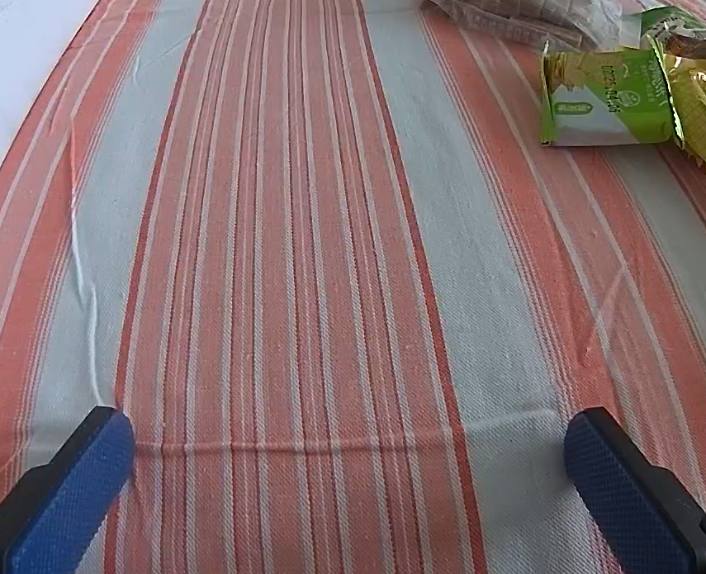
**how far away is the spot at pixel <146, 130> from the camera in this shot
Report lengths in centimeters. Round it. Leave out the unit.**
18

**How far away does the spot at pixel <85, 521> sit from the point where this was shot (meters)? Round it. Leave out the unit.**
0.08

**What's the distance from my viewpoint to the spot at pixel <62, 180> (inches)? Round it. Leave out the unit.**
6

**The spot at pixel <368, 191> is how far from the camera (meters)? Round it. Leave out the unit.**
0.16

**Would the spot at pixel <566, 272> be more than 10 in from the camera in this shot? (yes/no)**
no

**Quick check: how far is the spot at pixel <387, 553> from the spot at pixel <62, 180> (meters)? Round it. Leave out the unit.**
0.16

